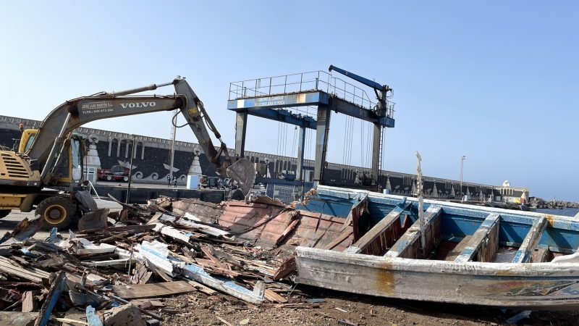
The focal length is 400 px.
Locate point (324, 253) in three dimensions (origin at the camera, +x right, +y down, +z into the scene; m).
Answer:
(0.55, 1.42, 6.31)

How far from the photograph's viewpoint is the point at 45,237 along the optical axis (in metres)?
10.1

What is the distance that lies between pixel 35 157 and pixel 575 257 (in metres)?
12.8

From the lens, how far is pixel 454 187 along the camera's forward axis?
73.1m

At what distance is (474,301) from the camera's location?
554 centimetres

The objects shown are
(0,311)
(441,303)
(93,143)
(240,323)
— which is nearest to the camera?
(0,311)

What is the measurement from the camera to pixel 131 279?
6.59 m

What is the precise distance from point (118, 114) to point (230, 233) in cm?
512

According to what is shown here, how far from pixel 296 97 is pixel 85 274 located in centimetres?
1670

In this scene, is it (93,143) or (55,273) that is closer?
(55,273)

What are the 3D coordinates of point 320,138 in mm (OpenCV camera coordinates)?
(1676, -1329, 21328)

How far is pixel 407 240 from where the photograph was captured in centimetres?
672

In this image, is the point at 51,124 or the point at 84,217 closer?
the point at 84,217

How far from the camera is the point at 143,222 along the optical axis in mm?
11211

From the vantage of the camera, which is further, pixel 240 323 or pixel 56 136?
pixel 56 136

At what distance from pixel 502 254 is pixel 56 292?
706 cm

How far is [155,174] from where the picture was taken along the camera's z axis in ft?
125

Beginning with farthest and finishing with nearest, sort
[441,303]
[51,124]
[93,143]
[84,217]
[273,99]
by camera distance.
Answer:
[93,143] → [273,99] → [51,124] → [84,217] → [441,303]

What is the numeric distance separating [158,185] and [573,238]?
2967cm

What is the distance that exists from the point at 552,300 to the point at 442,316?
143 centimetres

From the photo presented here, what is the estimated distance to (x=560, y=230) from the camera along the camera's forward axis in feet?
22.4

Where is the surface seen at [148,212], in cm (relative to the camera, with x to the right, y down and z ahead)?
(-435, 153, 1239)

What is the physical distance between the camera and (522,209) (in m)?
44.5
